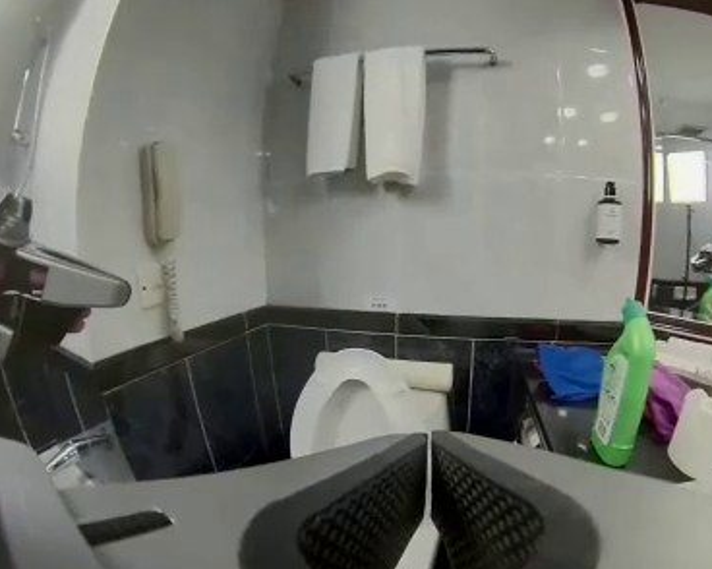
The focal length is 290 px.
farther object (the bottle at 623,388 | the surface at 296,128)	the surface at 296,128
the surface at 625,376 observed depth	25.7 cm
the surface at 600,368/the surface at 440,211 farther from lens	the surface at 440,211
deeper object, the surface at 213,237 vs the surface at 393,165	the surface at 213,237
the surface at 213,237–the bottle at 623,388 distance	94.3 cm
viewer distance to the surface at 482,51	60.3 cm
Euclidean the surface at 625,376–the surface at 440,211	60.4 cm
